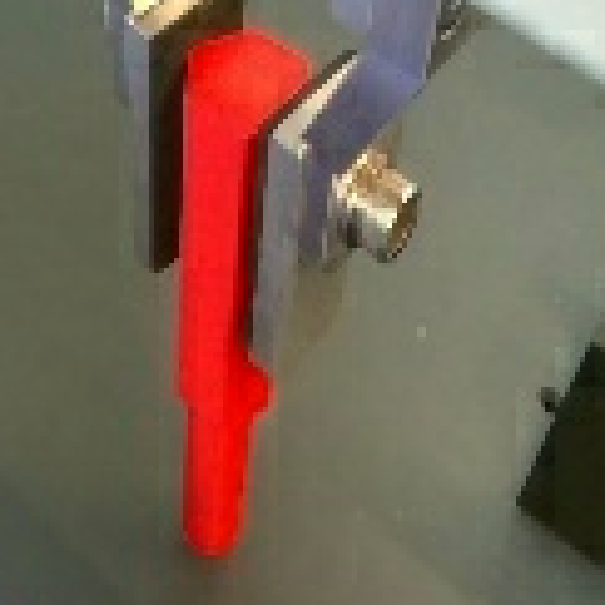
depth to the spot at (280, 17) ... 0.33 m
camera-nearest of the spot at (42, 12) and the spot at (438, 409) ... the spot at (438, 409)
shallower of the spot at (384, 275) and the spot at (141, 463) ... the spot at (141, 463)
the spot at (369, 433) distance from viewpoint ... 0.22 m
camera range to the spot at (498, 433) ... 0.23 m
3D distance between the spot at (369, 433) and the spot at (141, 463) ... 0.06 m
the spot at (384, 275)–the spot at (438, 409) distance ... 0.04 m
